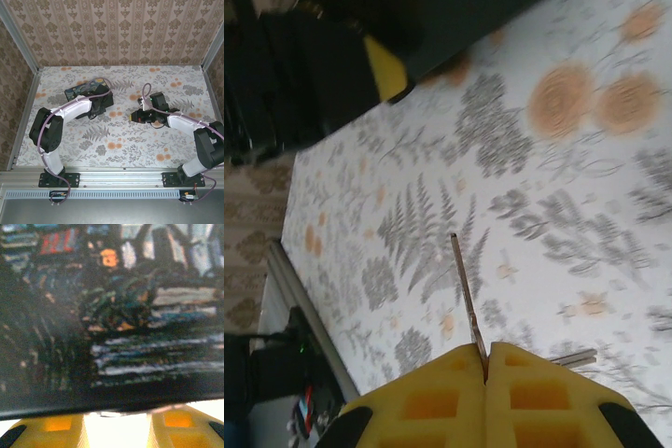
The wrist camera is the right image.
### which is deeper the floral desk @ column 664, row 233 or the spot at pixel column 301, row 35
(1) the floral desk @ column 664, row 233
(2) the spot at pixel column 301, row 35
2

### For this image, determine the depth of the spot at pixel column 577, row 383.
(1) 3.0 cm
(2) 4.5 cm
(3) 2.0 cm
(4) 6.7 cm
4

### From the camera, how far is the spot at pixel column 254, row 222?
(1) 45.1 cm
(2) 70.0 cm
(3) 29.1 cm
2

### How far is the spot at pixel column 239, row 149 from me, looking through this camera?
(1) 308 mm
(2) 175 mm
2

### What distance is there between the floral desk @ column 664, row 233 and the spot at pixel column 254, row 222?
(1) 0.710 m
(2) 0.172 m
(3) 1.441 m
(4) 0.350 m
1

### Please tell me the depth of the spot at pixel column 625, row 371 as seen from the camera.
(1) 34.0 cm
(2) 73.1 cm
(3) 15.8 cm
3

